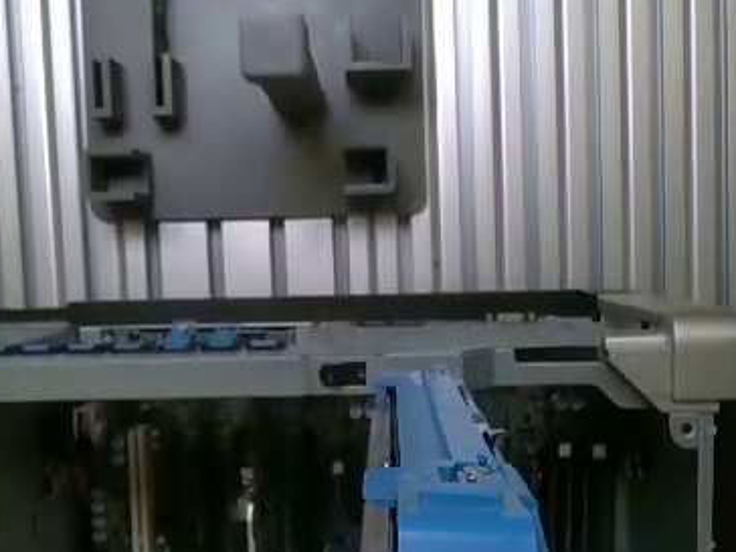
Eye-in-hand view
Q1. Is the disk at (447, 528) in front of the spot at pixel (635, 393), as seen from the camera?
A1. yes

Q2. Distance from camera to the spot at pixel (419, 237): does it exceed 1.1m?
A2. no

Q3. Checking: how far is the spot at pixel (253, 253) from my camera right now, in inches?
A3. ~19.7in

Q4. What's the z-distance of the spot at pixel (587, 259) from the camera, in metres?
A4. ~0.499m

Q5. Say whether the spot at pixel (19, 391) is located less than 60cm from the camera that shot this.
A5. yes

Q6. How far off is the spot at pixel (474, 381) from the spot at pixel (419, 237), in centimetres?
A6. ~17.5cm

